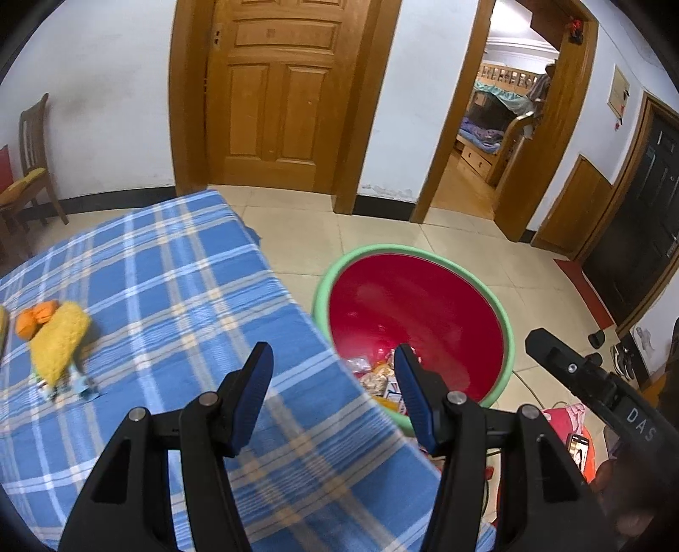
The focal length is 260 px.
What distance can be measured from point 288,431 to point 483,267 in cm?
144.3

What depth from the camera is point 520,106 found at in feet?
6.617

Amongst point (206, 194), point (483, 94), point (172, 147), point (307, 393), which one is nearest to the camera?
point (307, 393)

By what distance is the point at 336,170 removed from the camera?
137.5cm

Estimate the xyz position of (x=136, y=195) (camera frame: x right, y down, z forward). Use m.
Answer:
(-1.148, -0.493, 1.108)

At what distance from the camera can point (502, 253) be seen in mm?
1470

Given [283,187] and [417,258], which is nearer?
[417,258]

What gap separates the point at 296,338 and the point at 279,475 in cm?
11.0

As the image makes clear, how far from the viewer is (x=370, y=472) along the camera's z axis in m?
0.141

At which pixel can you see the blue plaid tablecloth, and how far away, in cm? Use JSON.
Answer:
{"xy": [170, 276], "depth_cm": 22.5}

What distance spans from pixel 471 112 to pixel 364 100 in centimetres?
399.2

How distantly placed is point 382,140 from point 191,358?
1225 mm

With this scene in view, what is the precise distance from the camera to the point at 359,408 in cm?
17.4

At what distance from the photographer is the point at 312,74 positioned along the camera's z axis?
3.287 ft

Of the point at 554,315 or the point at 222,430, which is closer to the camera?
the point at 222,430

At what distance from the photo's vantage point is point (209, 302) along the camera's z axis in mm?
215

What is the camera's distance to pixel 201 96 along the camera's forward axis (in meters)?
0.966

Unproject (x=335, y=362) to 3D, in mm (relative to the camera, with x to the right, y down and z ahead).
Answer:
(-1, 64, 199)
